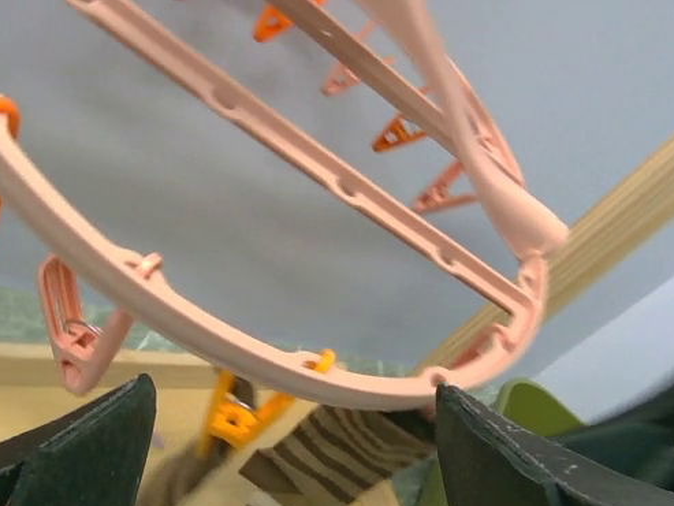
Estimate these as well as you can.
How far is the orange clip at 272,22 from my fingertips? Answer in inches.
15.1 inches.
